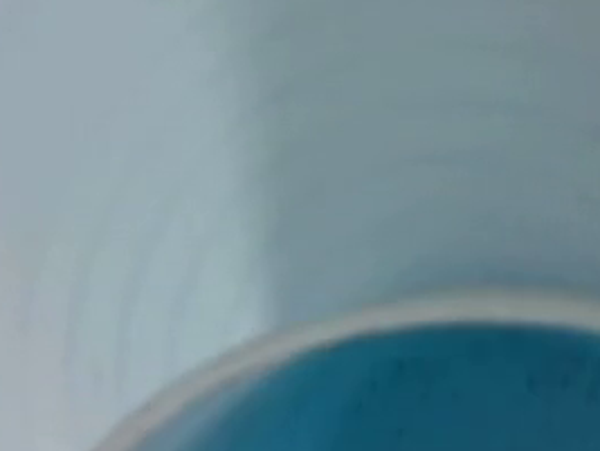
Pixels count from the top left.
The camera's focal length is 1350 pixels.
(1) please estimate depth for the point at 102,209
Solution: about 0.172 m
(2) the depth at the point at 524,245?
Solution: about 0.168 m
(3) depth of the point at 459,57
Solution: about 0.166 m
